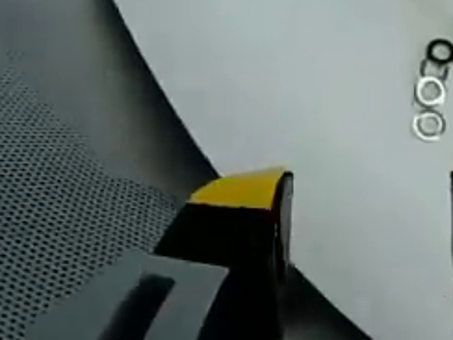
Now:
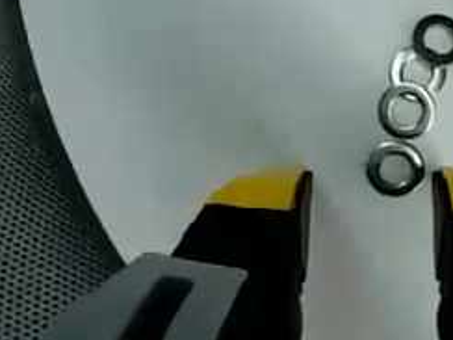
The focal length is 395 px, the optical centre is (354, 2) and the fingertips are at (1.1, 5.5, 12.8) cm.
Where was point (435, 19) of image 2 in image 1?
[436, 42]
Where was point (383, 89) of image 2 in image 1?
[414, 84]
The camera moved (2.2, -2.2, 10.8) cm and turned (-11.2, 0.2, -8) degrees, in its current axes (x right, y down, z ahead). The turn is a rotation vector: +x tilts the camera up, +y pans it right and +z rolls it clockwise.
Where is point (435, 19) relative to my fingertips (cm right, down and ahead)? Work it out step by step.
Match in image 1: (436, 42)
Lens distortion: small
Without the rotation = (436, 42) rotated by (11.2, -0.2, 8) degrees = (433, -24)
Parallax in y = -24 - 19 = -43 px
Pixels from centre = -24 - 2 = -26 px
Depth = (focal length × move down - pixels from centre × move ahead) / parallax = (395 × (-2.2) - (-26) × 10.8) / (-43) = (-869 - (-280.8)) / (-43) = -588.2 / (-43) = 13.7 cm
Right of the camera = (x - centre x) × depth / focal length = (435 - 354) × 13.7 / 395 = 2.8 cm
Down from the camera = (y - centre y) × depth / focal length = (19 - 2) × 13.7 / 395 = 0.6 cm
From the fingertips = (right, down, depth) - fingertips = (2.8, 0.6, 13.7) - (1.1, 5.5, 12.8) = (1.7, -4.9, 0.9) cm
Between the fingers? no
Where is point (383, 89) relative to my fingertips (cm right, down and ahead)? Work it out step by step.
Match in image 1: (414, 84)
Lens distortion: small
Without the rotation = (414, 84) rotated by (11.2, -0.2, 8) degrees = (405, 13)
Parallax in y = 13 - 89 = -76 px
Pixels from centre = 13 - 2 = 11 px
Depth = (focal length × move down - pixels from centre × move ahead) / parallax = (395 × (-2.2) - 11 × 10.8) / (-76) = (-869 - 118.8) / (-76) = -987.8 / (-76) = 13.0 cm
Right of the camera = (x - centre x) × depth / focal length = (383 - 354) × 13.0 / 395 = 1.0 cm
Down from the camera = (y - centre y) × depth / focal length = (89 - 2) × 13.0 / 395 = 2.9 cm
From the fingertips = (right, down, depth) - fingertips = (1.0, 2.9, 13.0) - (1.1, 5.5, 12.8) = (-0.1, -2.6, 0.2) cm
Between the fingers? no
